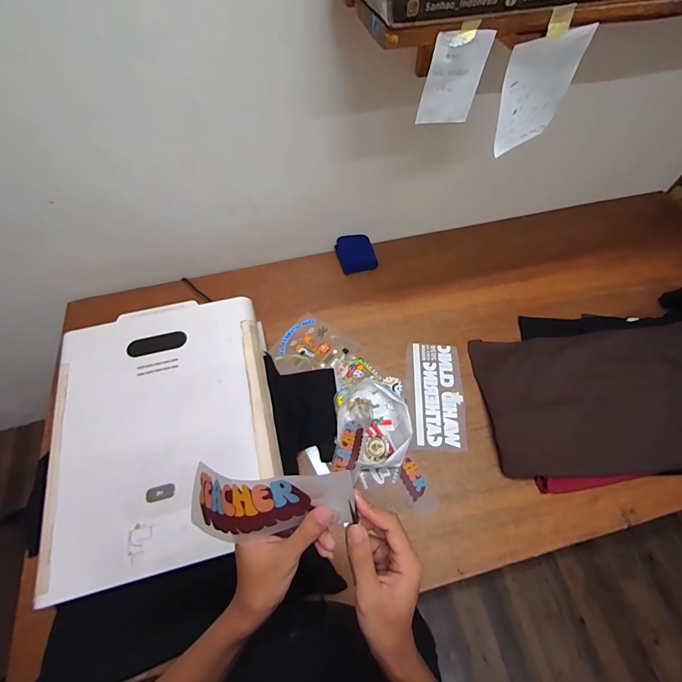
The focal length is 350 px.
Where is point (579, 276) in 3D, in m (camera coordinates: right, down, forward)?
(0.744, -0.200, 1.101)

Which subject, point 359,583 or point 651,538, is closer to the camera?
point 359,583

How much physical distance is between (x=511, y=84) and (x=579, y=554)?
1.673m

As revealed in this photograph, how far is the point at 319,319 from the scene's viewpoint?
1006 mm

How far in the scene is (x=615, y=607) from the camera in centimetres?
132.9

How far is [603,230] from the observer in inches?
46.82

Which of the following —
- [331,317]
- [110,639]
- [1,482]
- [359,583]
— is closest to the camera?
[359,583]

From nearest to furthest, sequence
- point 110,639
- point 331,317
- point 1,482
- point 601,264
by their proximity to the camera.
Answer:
point 110,639 → point 331,317 → point 601,264 → point 1,482

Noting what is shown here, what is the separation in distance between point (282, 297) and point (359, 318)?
0.241 meters

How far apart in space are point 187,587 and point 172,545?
12.2cm

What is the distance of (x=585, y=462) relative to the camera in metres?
0.765

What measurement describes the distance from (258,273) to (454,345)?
0.617 metres

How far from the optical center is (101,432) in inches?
26.29

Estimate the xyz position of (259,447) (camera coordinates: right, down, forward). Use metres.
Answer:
(-0.151, 0.199, 0.657)

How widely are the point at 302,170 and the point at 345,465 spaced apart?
74.6cm

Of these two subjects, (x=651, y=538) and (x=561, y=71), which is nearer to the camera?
(x=561, y=71)

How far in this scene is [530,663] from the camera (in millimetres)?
1251

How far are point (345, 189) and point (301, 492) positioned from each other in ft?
2.914

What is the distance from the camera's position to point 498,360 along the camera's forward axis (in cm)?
92.2

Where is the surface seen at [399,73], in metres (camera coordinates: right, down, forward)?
(0.132, -0.605, 0.799)

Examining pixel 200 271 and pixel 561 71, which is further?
pixel 200 271

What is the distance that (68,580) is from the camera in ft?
1.845

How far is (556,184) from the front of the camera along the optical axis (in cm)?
113.4
